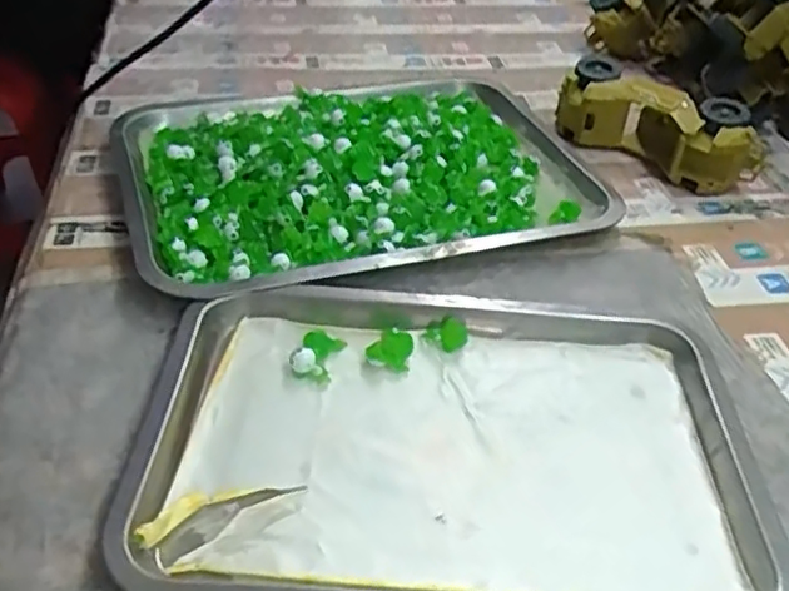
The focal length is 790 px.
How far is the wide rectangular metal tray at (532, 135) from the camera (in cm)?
62.3
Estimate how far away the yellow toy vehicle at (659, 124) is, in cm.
66.3
